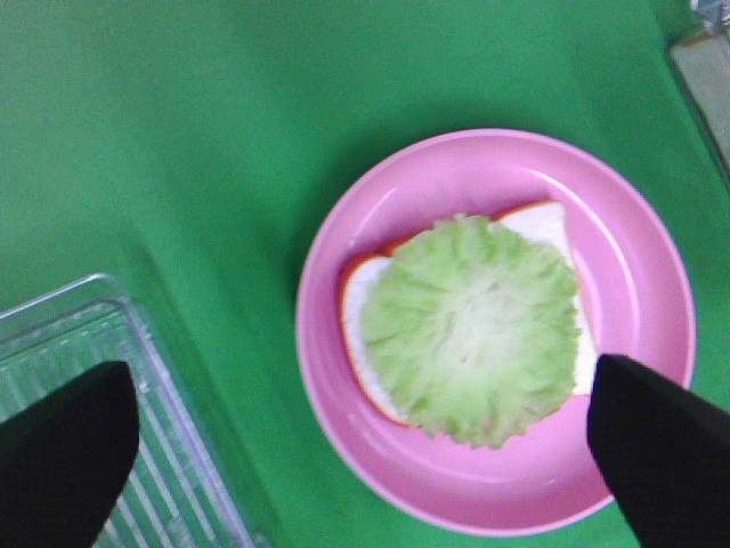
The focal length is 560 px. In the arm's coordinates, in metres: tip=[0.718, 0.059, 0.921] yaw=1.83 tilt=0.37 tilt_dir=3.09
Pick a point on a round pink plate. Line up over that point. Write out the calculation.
Round pink plate: at (538, 484)
Spot straight below the gripper: (317, 307)
Gap right in the picture ≈ 0.122 m
Gap up in the picture ≈ -0.095 m
Picture right, in the arm's axes = (cos(yaw), sin(yaw)) = (cos(1.83), sin(1.83)) = (-0.256, 0.967)
Picture up, in the arm's axes = (-sin(yaw), cos(yaw)) = (-0.967, -0.256)
Move = gap right × picture right + gap up × picture up = 0.122 × (-0.256, 0.967) + (-0.095) × (-0.967, -0.256) = (0.061, 0.142) m
Goal = tip + move = (0.718, 0.059) + (0.061, 0.142) = (0.779, 0.201) m
Length of the move = √(0.061² + 0.142²) = 0.155 m
Already lined up (within 0.02 m)? 0.155 ≥ 0.02, so no
